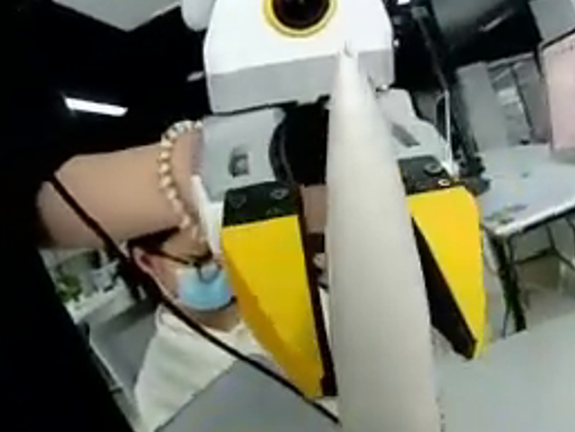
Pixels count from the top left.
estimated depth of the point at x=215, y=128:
18.3 cm.
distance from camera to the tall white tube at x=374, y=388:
8.7 cm.
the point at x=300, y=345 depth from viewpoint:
9.8 cm.
